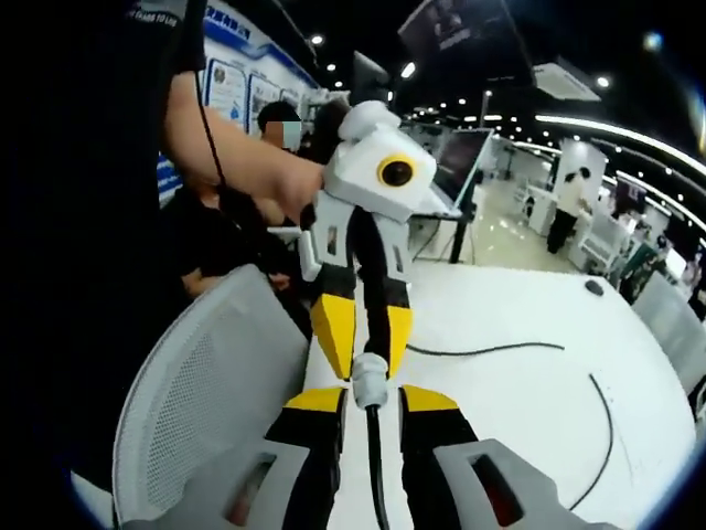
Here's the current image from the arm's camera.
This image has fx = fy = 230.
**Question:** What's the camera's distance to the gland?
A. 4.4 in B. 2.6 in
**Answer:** A

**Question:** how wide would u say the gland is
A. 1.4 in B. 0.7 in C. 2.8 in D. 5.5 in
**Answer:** B

